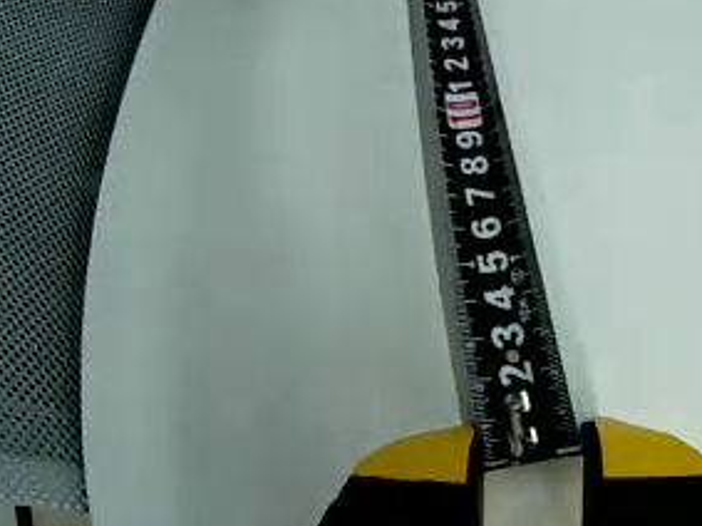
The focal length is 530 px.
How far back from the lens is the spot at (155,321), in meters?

0.184 meters.

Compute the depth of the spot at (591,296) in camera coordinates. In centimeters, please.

13.5 centimeters.

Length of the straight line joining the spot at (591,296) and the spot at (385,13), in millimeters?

136 millimeters.

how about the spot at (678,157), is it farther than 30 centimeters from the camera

No.

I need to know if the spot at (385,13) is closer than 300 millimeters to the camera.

Yes.

